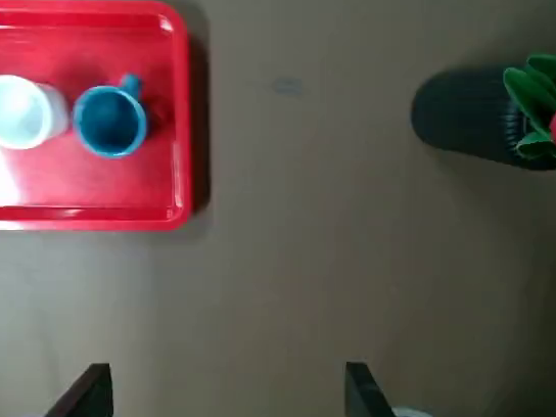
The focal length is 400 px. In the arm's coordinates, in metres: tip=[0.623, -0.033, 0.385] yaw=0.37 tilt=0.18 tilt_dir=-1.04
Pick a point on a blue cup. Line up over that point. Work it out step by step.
Blue cup: pixel (110, 123)
Going straight down, the gripper lands at: (239, 184)
Gap right in the picture ≈ -0.156 m
Gap up in the picture ≈ 0.081 m
Picture right, in the arm's axes = (cos(yaw), sin(yaw)) = (cos(0.37), sin(0.37)) = (0.932, 0.362)
Picture up, in the arm's axes = (-sin(yaw), cos(yaw)) = (-0.362, 0.932)
Move = gap right × picture right + gap up × picture up = -0.156 × (0.932, 0.362) + 0.081 × (-0.362, 0.932) = (-0.175, 0.019) m
Goal = tip + move = (0.623, -0.033) + (-0.175, 0.019) = (0.448, -0.014) m
Length of the move = √((-0.175)² + 0.019²) = 0.176 m
Lined up before moving (within 0.02 m)? 0.176 ≥ 0.02, so no
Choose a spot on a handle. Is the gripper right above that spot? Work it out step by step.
Handle: pixel (131, 83)
Going straight down, the gripper lands at: (239, 184)
Gap right in the picture ≈ -0.116 m
Gap up in the picture ≈ 0.124 m
Picture right, in the arm's axes = (cos(yaw), sin(yaw)) = (cos(0.37), sin(0.37)) = (0.932, 0.362)
Picture up, in the arm's axes = (-sin(yaw), cos(yaw)) = (-0.362, 0.932)
Move = gap right × picture right + gap up × picture up = -0.116 × (0.932, 0.362) + 0.124 × (-0.362, 0.932) = (-0.153, 0.074) m
Goal = tip + move = (0.623, -0.033) + (-0.153, 0.074) = (0.470, 0.041) m
Length of the move = √((-0.153)² + 0.074²) = 0.170 m
Lined up (within 0.02 m)? 0.170 ≥ 0.02, so no
